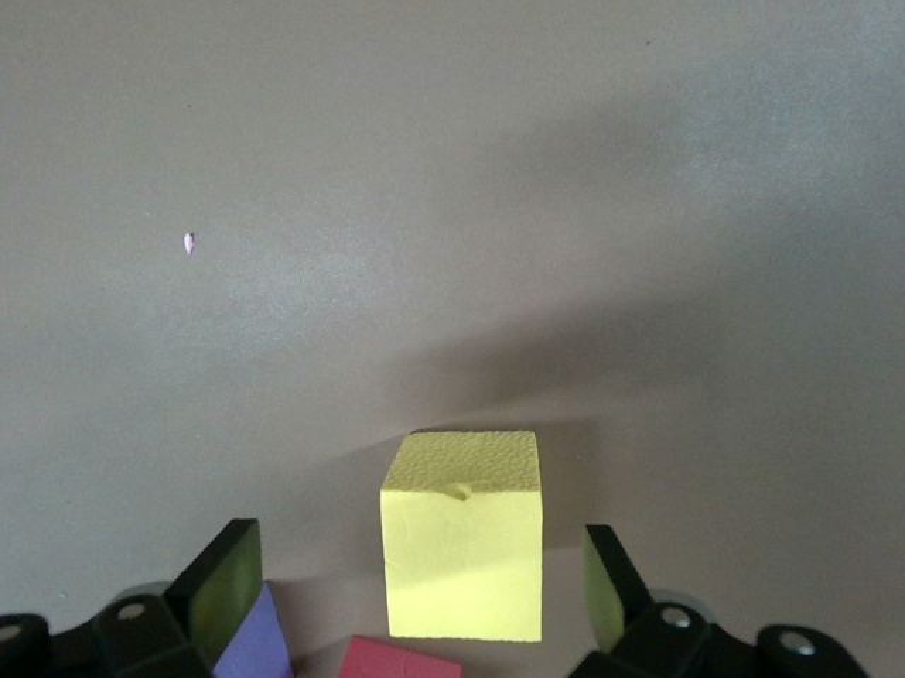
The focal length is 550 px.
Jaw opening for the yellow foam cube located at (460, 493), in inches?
My estimate is 2.3 inches.

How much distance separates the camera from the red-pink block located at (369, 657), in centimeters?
Approximately 27.4 centimeters.

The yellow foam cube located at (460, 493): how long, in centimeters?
I'd say 8.2 centimeters.

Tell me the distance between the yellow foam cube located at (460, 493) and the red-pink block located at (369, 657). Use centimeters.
Straight line: 13.5 centimeters.

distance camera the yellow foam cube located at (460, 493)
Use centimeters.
20.0 centimeters from the camera.

